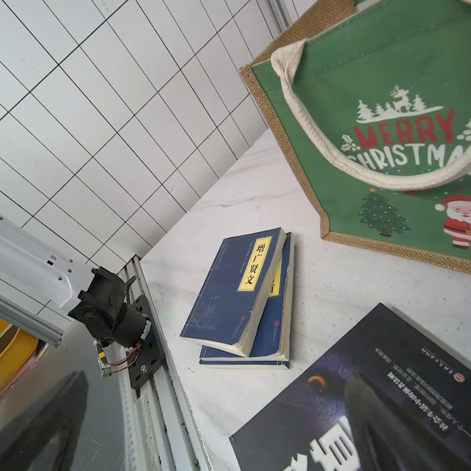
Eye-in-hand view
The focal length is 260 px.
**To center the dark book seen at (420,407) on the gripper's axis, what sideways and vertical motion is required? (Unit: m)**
It's 0.16 m right and 0.12 m down in the gripper's frame.

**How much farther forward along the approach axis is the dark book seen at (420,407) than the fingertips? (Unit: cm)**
About 7 cm.

